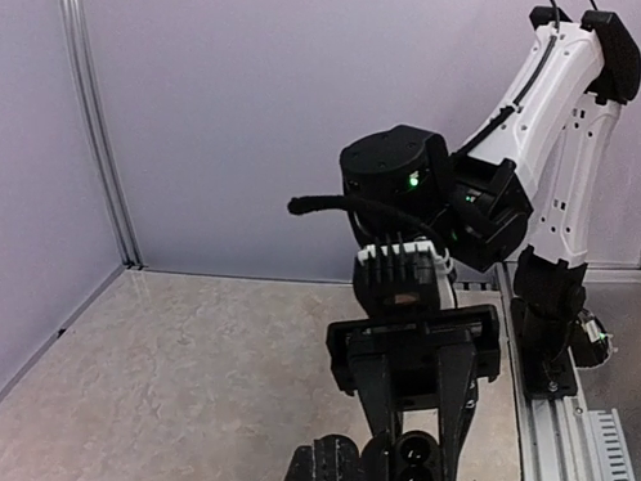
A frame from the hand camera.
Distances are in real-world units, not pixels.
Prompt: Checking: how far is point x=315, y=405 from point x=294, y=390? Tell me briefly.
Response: Close to 1.6 inches.

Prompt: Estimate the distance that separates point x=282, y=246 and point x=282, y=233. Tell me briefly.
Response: My estimate is 1.1 inches.

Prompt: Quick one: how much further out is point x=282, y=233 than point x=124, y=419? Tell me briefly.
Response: 12.3 inches.

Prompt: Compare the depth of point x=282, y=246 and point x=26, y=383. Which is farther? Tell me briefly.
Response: Point x=282, y=246, by depth.

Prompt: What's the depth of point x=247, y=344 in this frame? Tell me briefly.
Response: Roughly 25.2 inches.

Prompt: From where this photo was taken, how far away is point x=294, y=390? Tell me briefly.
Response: Estimated at 21.7 inches.

